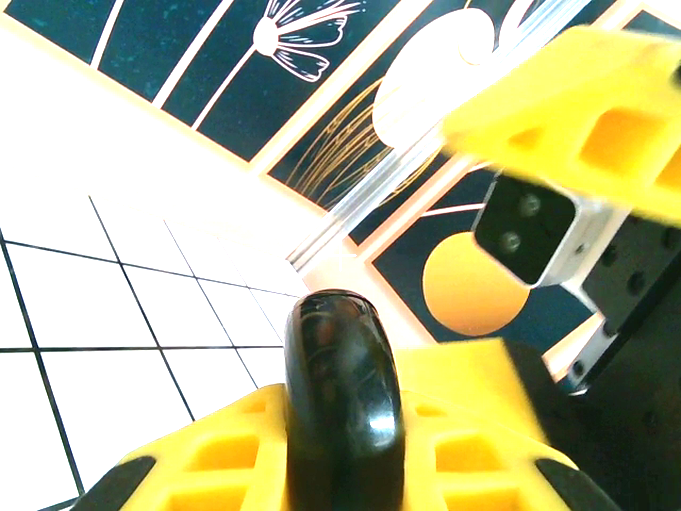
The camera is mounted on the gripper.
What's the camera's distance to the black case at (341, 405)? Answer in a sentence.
Its depth is about 7cm.

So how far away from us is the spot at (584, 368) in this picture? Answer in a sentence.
Its depth is about 15cm.

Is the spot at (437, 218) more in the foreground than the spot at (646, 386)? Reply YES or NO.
NO

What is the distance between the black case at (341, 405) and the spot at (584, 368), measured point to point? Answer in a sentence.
They're about 12cm apart.

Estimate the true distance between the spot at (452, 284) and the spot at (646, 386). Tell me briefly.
Around 62cm.

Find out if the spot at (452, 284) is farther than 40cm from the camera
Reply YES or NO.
YES

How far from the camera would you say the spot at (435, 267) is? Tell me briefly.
Roughly 75cm from the viewpoint.

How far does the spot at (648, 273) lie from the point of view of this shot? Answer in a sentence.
It's 12cm away.

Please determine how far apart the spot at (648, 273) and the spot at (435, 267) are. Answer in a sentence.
I get 63cm.

